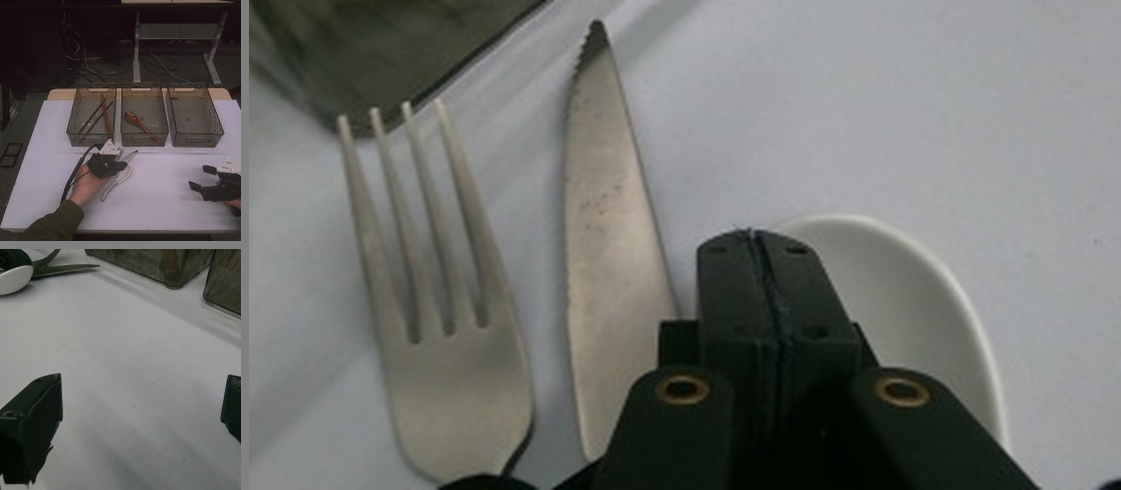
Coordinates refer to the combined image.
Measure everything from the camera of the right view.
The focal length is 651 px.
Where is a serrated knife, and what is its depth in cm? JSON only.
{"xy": [605, 231], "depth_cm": 12.7}
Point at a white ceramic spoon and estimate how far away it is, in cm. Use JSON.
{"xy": [934, 320], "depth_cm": 11.6}
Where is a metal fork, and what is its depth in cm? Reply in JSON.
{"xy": [432, 335], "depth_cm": 11.4}
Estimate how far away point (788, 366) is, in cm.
7.5
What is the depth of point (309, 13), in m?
0.110
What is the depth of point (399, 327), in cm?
11.4
